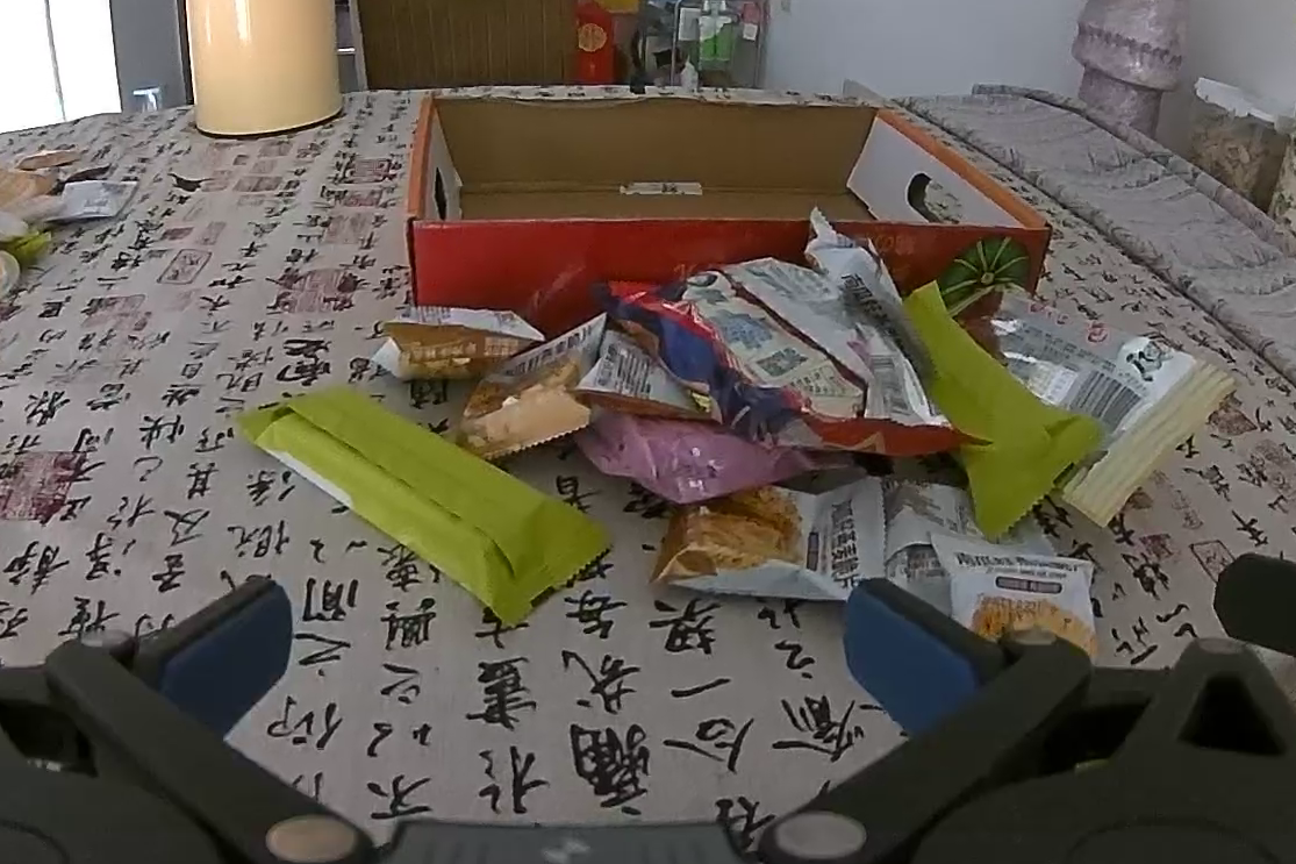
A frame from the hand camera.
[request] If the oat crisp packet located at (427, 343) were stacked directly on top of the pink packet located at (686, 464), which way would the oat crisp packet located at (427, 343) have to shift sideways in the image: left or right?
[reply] Right
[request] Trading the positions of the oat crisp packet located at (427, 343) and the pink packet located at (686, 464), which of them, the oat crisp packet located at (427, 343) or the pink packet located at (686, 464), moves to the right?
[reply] The oat crisp packet
